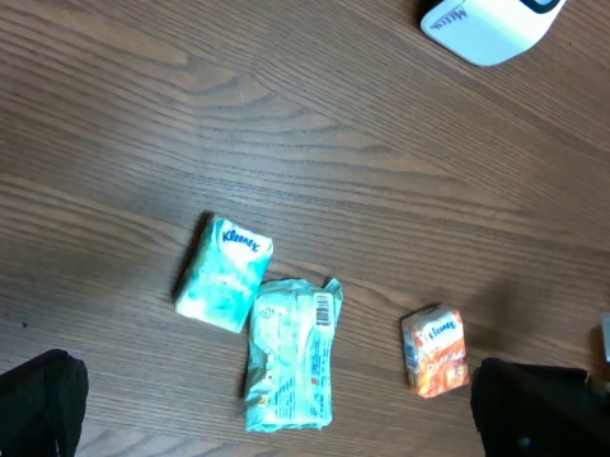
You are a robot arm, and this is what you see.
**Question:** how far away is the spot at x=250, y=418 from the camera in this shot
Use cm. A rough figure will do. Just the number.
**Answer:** 31

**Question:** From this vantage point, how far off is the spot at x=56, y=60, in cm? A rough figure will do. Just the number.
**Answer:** 26

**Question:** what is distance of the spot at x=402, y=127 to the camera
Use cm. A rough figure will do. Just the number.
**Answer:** 37

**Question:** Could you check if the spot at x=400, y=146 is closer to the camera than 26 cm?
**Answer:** no

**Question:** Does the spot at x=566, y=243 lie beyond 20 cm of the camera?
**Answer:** yes

